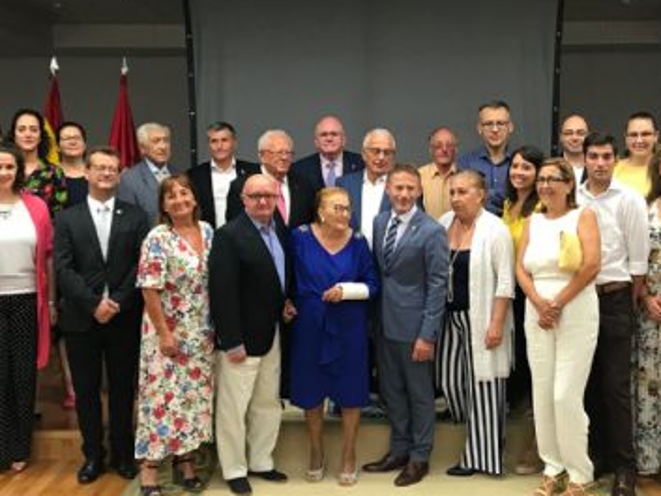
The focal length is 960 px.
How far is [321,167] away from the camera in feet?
16.4

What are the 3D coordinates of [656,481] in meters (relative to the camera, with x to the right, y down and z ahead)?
(1.43, 1.03, 4.22)

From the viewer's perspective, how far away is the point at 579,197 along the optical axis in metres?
4.00

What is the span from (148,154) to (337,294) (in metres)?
1.32

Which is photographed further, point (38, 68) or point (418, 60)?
point (38, 68)

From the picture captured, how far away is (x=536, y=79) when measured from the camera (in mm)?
6869

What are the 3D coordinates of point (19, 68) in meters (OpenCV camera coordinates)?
(-3.60, -2.09, 11.15)

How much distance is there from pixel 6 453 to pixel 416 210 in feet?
7.09

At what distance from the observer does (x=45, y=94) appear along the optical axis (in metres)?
11.1

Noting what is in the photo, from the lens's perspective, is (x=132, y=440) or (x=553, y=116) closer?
(x=132, y=440)

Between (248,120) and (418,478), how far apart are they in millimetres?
3601

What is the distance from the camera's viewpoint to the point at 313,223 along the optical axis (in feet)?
13.8

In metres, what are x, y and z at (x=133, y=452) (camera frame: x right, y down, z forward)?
(-0.87, 0.90, 4.32)

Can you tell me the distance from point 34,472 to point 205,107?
131 inches

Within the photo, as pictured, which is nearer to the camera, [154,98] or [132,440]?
[132,440]

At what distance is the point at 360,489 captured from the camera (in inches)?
163

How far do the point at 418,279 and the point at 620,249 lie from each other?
2.73 feet

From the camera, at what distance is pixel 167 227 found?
392 centimetres

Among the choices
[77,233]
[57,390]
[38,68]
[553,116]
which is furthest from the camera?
[38,68]

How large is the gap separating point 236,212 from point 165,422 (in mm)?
1057

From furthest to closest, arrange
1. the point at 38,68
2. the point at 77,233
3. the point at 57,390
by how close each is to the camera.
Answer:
the point at 38,68 → the point at 57,390 → the point at 77,233

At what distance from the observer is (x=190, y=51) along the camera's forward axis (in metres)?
6.87

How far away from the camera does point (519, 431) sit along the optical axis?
14.9ft
